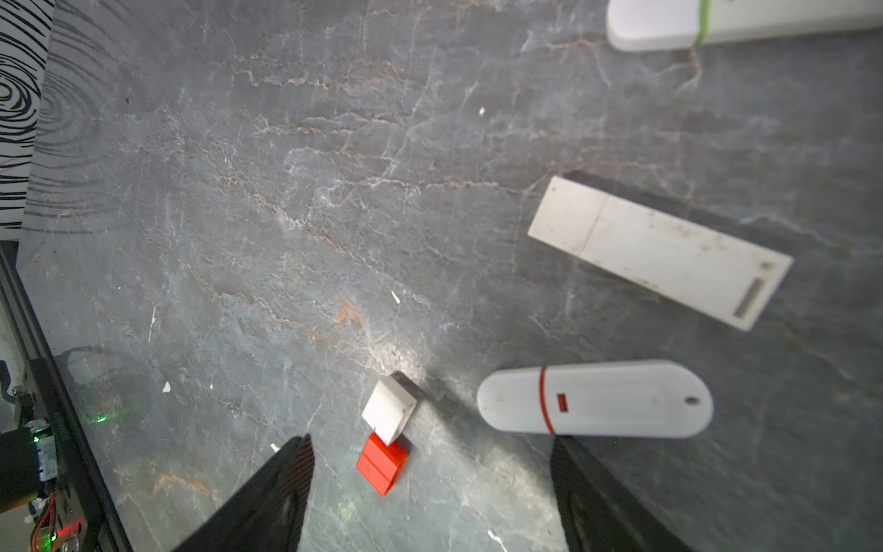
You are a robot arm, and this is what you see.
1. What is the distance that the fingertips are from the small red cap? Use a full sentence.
Measured from the fingertips, the small red cap is 1.4 inches away.
